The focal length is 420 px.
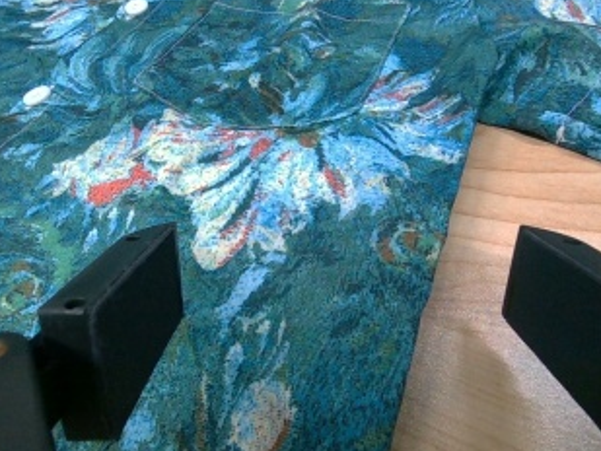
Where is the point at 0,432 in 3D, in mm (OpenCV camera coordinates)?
(-33, 23, 46)

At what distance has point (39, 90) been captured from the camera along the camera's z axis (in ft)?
0.636

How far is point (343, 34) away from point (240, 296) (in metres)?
0.133

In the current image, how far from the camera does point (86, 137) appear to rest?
16.8 cm

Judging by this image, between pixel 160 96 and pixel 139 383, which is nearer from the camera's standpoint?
pixel 139 383

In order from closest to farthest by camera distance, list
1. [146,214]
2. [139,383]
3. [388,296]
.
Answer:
[139,383]
[388,296]
[146,214]

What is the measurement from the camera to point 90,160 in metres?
0.159

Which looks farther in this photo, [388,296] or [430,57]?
[430,57]

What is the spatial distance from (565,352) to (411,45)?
0.140m

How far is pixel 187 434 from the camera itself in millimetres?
102

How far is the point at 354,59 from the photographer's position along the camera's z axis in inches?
6.98

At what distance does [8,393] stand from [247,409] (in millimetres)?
61

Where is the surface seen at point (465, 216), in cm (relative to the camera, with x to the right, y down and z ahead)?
(5.1, -0.3, 13.1)

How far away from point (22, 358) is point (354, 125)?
0.390ft

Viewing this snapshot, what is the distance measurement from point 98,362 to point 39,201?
112 mm

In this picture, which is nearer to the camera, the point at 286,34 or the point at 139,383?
the point at 139,383

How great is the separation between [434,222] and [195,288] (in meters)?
0.071

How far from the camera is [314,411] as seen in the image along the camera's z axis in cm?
9.4

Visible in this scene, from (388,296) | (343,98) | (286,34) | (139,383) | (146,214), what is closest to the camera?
(139,383)

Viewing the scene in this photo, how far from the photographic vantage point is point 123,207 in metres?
0.143

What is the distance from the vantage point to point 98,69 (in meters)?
0.197

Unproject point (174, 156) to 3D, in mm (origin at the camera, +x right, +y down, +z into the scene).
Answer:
(-45, -25, 152)

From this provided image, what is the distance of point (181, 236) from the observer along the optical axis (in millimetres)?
134
